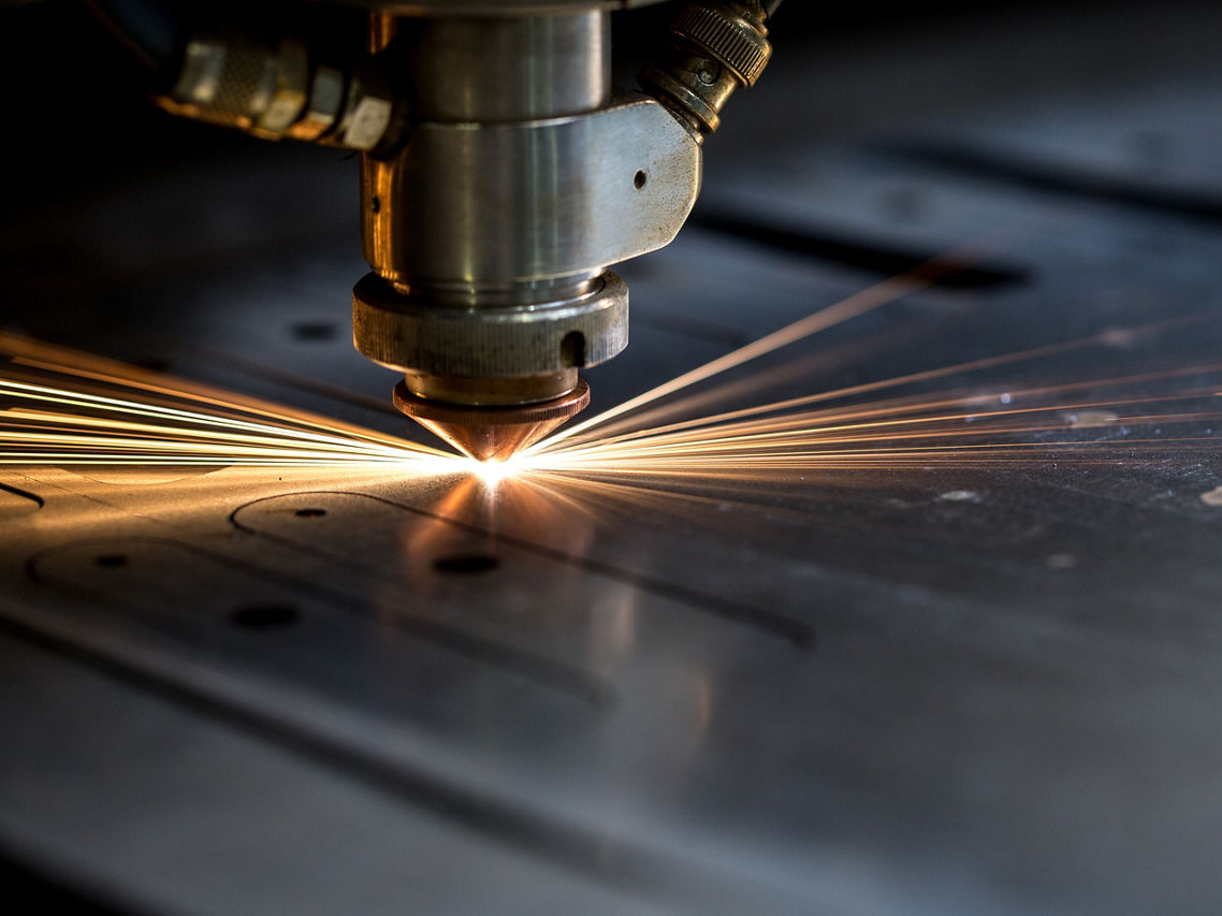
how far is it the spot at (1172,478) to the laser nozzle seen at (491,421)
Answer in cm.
11.1
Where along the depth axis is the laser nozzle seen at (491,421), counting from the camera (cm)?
37.6
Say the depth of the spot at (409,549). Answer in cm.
37.0
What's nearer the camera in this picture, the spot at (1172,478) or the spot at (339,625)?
spot at (339,625)
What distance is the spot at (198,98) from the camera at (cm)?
33.7
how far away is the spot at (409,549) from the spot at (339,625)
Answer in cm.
2.6
